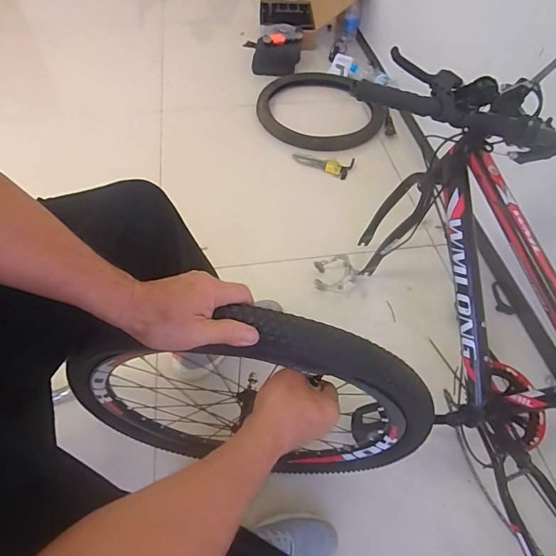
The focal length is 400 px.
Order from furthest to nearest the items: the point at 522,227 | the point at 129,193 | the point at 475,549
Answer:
1. the point at 475,549
2. the point at 522,227
3. the point at 129,193

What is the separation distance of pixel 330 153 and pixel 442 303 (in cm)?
65.4

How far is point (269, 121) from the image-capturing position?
4.839 ft

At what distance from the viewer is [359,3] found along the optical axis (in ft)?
5.855

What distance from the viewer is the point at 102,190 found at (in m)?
0.540

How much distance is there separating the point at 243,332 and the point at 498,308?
0.892m

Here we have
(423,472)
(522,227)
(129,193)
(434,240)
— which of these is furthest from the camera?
(434,240)

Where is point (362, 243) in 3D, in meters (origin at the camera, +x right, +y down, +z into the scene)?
(0.241, -0.098, 1.138)

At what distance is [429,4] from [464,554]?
83.70 inches

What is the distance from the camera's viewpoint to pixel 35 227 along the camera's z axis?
0.331 m

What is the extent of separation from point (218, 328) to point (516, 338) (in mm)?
902

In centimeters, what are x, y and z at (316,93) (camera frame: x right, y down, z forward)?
(16.1, -76.5, 166.6)

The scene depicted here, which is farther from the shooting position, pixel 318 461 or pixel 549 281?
pixel 318 461

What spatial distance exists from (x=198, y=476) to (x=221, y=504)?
2.8 centimetres

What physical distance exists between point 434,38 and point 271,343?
2.139m

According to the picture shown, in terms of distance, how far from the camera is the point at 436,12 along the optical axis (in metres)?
1.844

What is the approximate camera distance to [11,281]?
13.27 inches

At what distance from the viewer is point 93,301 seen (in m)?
0.365

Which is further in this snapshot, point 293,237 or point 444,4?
point 444,4

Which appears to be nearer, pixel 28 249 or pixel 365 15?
pixel 28 249

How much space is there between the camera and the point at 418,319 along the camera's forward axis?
1.005 meters

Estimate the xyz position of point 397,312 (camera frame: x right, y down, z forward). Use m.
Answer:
(0.307, 0.088, 1.030)

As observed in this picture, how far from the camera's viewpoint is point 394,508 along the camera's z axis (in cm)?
80.2
